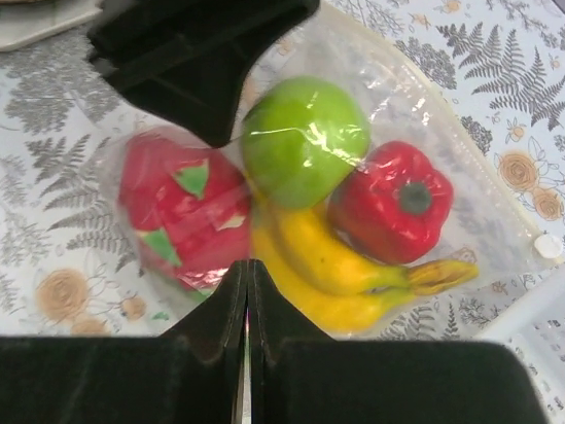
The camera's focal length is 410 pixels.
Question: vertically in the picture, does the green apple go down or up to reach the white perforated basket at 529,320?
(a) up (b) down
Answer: (b)

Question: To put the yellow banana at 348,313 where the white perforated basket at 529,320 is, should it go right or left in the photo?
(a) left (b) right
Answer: (b)

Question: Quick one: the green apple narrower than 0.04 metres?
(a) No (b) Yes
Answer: (a)

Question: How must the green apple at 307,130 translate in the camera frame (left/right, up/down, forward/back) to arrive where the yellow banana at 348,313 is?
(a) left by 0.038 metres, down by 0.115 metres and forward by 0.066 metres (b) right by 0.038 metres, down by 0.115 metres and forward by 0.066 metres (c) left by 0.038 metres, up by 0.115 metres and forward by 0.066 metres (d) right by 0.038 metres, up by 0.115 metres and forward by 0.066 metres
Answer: (b)

